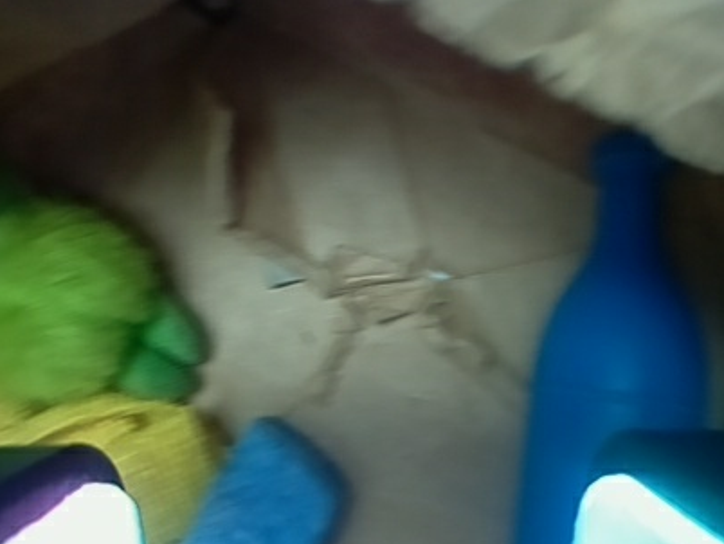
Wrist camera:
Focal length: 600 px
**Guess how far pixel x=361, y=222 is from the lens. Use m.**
0.155 m

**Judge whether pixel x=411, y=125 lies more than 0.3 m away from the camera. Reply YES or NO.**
NO

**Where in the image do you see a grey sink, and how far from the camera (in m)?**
There isn't a grey sink in this view.

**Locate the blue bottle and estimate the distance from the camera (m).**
x=615, y=375, 0.116 m

